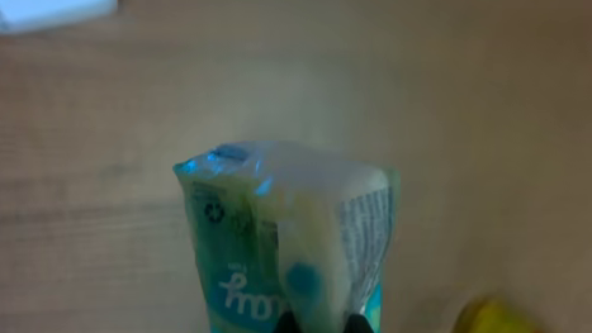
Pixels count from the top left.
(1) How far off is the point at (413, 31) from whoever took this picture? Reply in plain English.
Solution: The camera is separated from the point at (413, 31) by 34.3 centimeters.
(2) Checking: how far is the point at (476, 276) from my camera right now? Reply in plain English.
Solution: From the look of it, the point at (476, 276) is 33.5 centimeters from the camera.
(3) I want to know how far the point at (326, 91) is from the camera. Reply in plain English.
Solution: From the lens, the point at (326, 91) is about 33.2 centimeters away.
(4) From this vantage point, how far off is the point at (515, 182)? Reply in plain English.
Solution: The camera is separated from the point at (515, 182) by 34.5 centimeters.
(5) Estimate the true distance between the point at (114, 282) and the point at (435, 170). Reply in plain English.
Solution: The distance of the point at (114, 282) from the point at (435, 170) is about 26.3 centimeters.
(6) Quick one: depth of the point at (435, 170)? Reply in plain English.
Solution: The camera is separated from the point at (435, 170) by 33.8 centimeters.
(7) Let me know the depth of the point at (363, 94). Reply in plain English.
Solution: From the lens, the point at (363, 94) is about 33.5 centimeters away.
